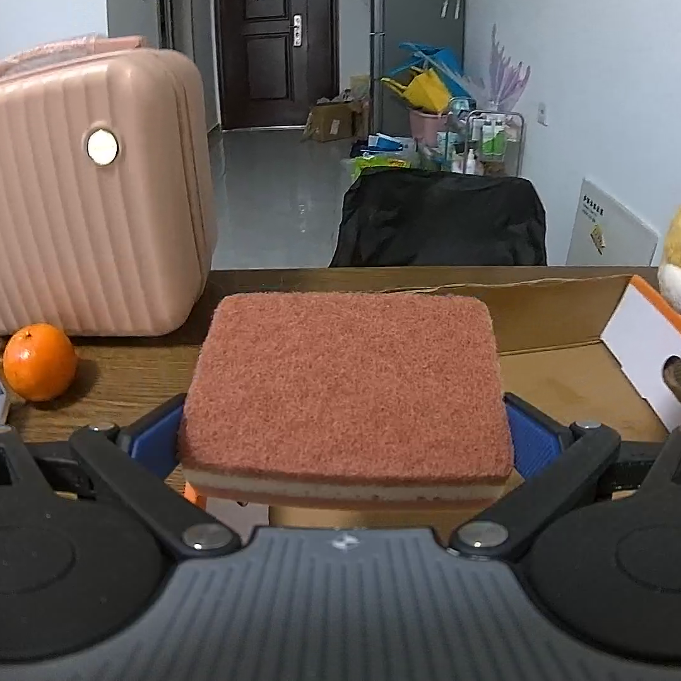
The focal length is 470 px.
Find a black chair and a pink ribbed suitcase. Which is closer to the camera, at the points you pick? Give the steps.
Black chair: pixel (445, 220), depth ~ 113.1 cm
Pink ribbed suitcase: pixel (47, 201), depth ~ 30.1 cm
Depths: 30.1 < 113.1
Closer to the camera: pink ribbed suitcase
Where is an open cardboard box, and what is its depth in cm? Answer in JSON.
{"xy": [558, 308], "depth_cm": 35.2}
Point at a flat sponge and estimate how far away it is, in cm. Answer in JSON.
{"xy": [343, 384], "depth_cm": 13.5}
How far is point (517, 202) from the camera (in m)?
1.07
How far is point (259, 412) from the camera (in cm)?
12.8
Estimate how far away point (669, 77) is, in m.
0.85
